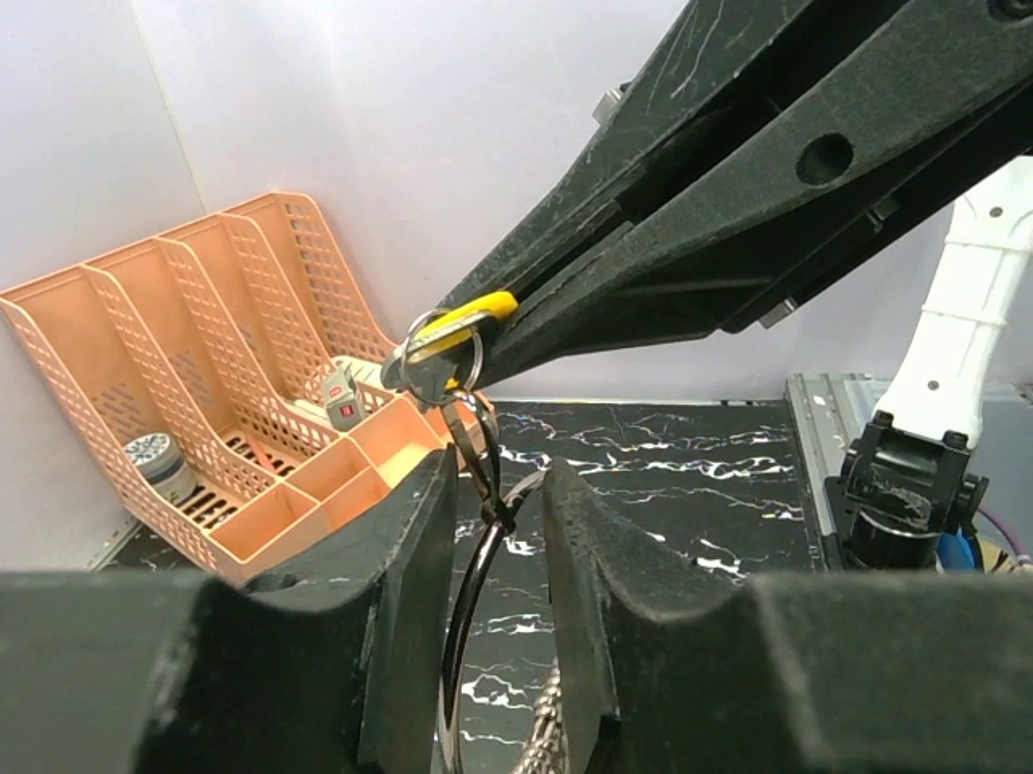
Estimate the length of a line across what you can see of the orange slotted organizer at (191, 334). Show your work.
Actual size ≈ 34.5 cm
Edge pixels: (94, 456), (362, 299)
Size in pixels = √((362 - 94)² + (456 - 299)²) = 311 px
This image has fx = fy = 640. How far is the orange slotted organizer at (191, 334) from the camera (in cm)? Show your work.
Distance from the camera = focal length × actual size / size in pixels = 640 × 34.5 / 311 = 71.0 cm
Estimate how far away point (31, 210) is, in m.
0.625
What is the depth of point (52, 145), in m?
0.640
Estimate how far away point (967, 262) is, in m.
0.416
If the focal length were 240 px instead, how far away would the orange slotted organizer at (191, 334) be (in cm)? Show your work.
Distance from the camera = focal length × actual size / size in pixels = 240 × 34.5 / 311 = 26.6 cm
